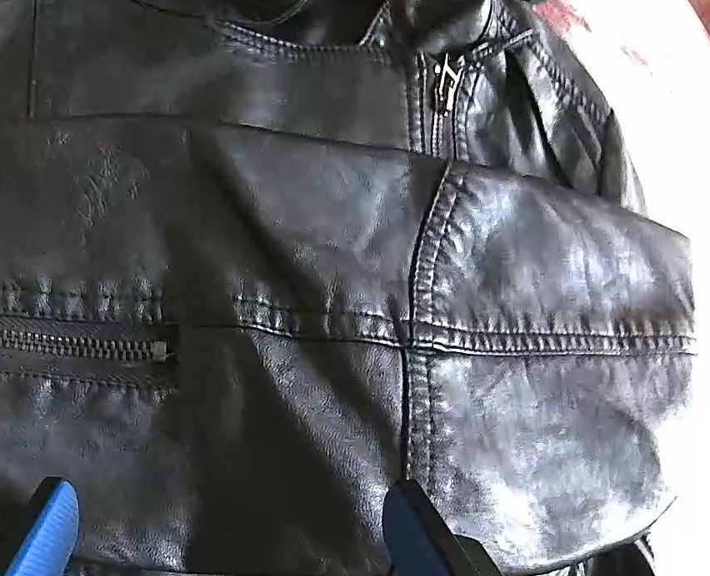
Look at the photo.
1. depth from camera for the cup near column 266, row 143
I can't tell, because I don't see any cup.
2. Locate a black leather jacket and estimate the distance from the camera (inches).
column 232, row 301, 5.1 inches
